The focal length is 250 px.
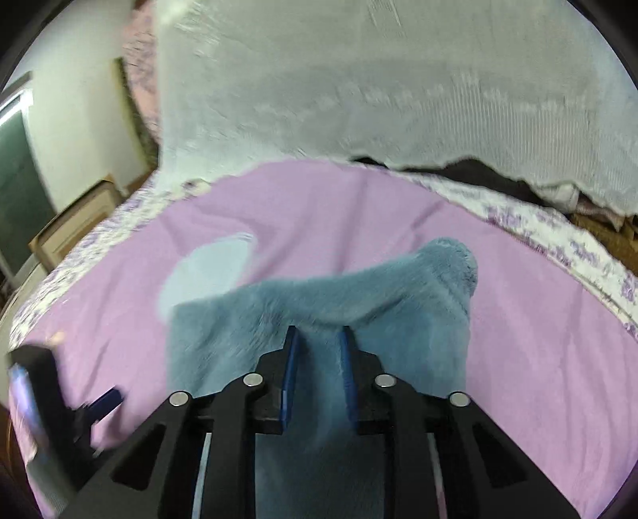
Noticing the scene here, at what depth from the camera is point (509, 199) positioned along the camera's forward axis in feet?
1.055

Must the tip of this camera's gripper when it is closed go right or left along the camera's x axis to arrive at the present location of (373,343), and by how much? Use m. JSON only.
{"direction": "right", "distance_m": 0.025}

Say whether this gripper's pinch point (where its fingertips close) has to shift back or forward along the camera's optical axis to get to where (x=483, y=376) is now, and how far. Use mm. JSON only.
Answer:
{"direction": "forward", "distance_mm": 37}

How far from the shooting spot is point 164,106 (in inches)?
21.74

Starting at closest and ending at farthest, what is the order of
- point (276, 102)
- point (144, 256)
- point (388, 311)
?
point (388, 311), point (144, 256), point (276, 102)

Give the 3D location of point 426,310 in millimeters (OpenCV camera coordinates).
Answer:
(53, 20, 114)

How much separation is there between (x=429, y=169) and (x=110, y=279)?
652 mm

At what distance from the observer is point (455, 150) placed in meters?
0.372

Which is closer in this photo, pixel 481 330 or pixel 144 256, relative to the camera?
pixel 481 330

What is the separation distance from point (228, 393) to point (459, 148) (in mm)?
491

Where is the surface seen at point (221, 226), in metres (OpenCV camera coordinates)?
(-0.165, -0.074, 0.380)

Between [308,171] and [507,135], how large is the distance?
38.2cm

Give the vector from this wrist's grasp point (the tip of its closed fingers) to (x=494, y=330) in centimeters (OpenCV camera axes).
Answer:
(16.7, 2.1, 6.2)

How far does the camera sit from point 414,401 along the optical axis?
0.204 ft

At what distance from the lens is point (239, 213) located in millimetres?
397

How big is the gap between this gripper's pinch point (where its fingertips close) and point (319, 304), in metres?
0.020

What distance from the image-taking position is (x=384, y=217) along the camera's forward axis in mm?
312

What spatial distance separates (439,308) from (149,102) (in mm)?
1461

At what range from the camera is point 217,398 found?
6.3 centimetres

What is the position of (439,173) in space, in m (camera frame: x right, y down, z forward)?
(0.234, -0.192, 0.421)

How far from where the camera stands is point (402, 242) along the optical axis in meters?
0.281

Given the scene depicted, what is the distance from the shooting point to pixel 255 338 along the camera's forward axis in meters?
0.145

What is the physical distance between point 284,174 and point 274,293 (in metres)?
0.363

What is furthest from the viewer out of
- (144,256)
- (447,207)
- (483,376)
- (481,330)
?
(144,256)

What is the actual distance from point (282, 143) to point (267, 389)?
58.9cm

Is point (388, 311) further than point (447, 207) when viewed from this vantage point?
No

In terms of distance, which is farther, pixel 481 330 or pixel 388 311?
pixel 481 330
